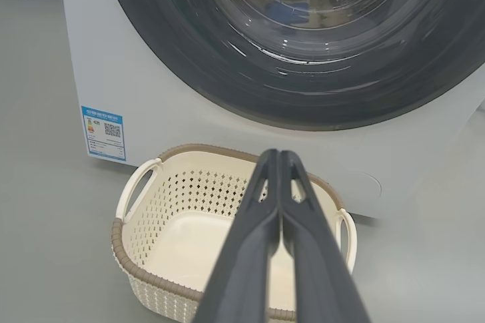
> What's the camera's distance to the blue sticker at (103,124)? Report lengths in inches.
In camera coordinates, the blue sticker at (103,124) has a depth of 19.1 inches.
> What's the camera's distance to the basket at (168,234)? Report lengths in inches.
In camera coordinates, the basket at (168,234) has a depth of 20.1 inches.
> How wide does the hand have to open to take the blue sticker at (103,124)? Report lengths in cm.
A gripper closing on the blue sticker at (103,124) needs an opening of about 6.2 centimetres.
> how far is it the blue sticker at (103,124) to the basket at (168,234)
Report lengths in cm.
Measured point to point, the blue sticker at (103,124) and the basket at (168,234) are 19.8 centimetres apart.
